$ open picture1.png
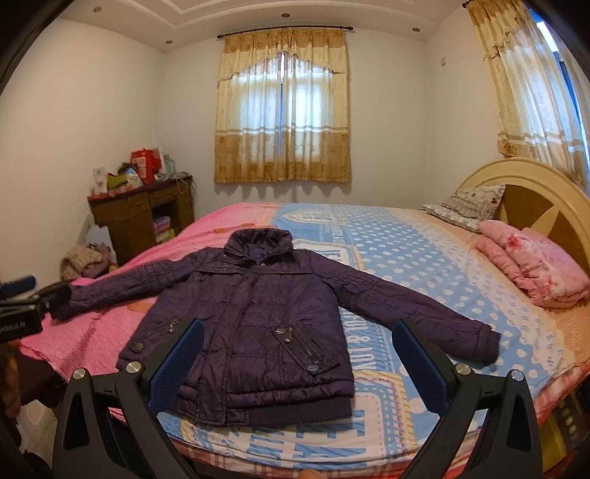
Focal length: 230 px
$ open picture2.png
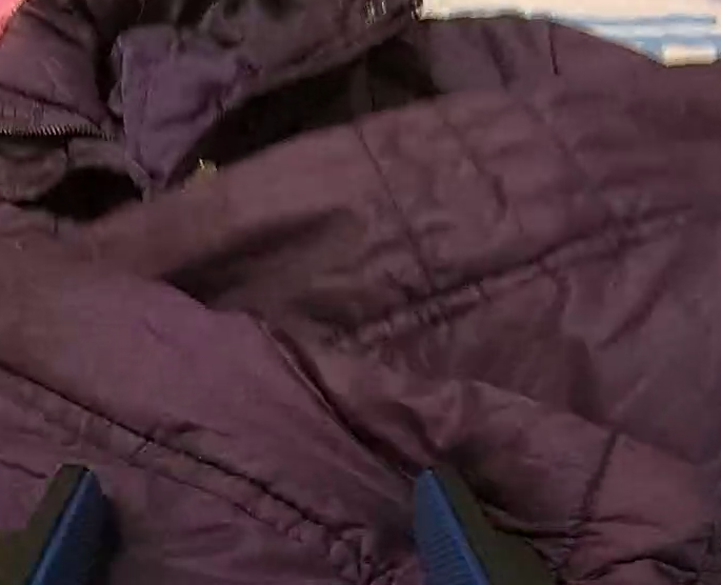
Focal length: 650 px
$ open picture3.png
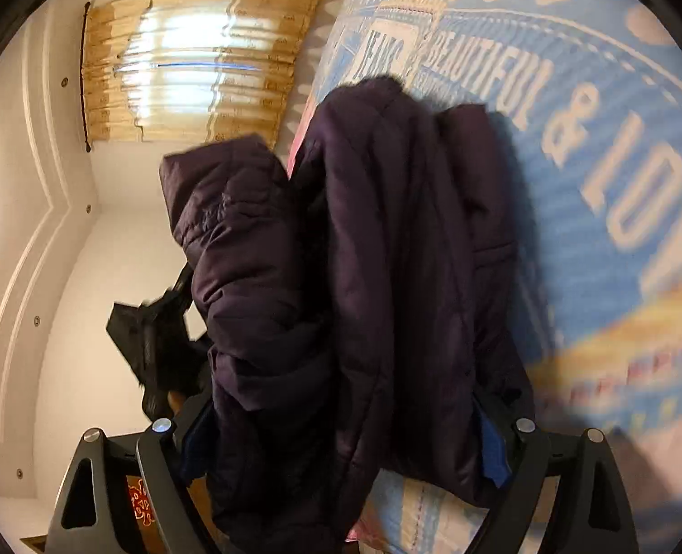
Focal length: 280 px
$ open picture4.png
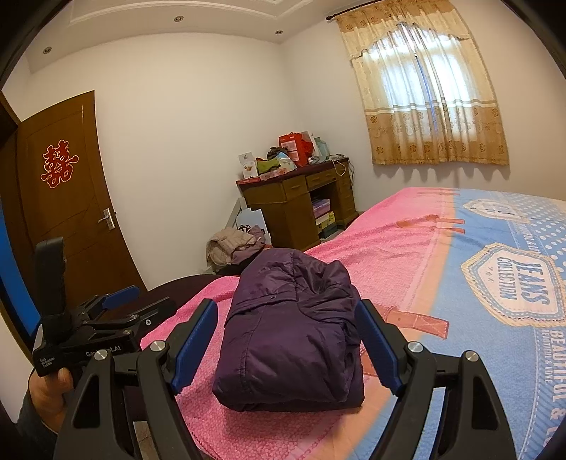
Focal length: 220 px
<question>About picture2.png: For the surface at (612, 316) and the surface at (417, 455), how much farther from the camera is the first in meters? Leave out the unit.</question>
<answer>0.03</answer>
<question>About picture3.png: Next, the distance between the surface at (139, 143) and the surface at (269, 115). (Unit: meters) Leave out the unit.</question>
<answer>1.23</answer>
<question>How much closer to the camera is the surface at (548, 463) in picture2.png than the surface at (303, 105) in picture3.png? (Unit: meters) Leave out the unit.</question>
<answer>1.76</answer>
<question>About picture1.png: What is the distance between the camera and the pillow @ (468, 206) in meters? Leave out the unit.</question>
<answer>1.20</answer>
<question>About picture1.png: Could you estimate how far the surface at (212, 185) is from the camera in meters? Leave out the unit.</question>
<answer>2.36</answer>
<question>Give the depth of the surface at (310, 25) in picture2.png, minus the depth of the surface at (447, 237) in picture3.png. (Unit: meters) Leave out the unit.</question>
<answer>0.12</answer>
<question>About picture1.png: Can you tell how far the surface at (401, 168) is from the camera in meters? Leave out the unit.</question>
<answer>2.10</answer>
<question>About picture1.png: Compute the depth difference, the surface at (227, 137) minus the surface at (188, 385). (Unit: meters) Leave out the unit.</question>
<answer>1.83</answer>
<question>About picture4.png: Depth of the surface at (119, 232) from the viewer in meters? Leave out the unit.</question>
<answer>1.13</answer>
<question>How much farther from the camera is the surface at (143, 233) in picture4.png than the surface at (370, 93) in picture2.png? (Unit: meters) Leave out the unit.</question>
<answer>1.16</answer>
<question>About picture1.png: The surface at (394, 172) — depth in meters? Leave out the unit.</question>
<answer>2.12</answer>
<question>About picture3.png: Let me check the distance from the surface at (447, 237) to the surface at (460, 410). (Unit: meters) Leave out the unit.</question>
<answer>0.06</answer>
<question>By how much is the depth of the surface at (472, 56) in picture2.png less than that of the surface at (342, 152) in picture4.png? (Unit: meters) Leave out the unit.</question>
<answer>2.03</answer>
